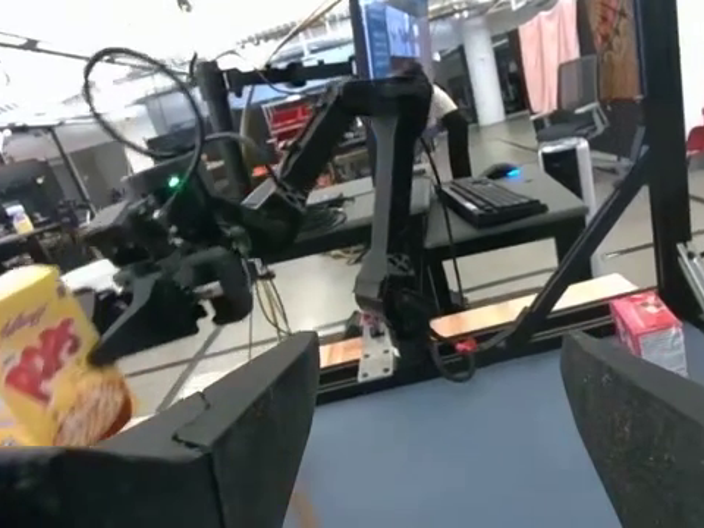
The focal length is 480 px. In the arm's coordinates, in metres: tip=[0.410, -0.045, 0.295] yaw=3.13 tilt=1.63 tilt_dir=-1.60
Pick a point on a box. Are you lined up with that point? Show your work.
Box: pixel (11, 336)
Going straight down, the gripper lands: below the image
Gap right in the image: about -0.245 m
Gap up in the image: about 0.151 m
Image right, in the arm's axes = (cos(yaw), sin(yaw)) = (cos(3.13), sin(3.13)) = (-1.000, 0.012)
Image up, in the arm's axes = (-sin(yaw), cos(yaw)) = (-0.012, -1.000)
Move = gap right * image right + gap up * image up = -0.245 * (-1.000, 0.012) + 0.151 * (-0.012, -1.000) = (0.243, -0.154) m
New position = tip + move = (0.410, -0.045) + (0.243, -0.154) = (0.653, -0.199) m
Distance to move = sqrt(0.243^2 + (-0.154)^2) = 0.288 m
Lined up (within 0.02 m)? 0.288 >= 0.02, so no
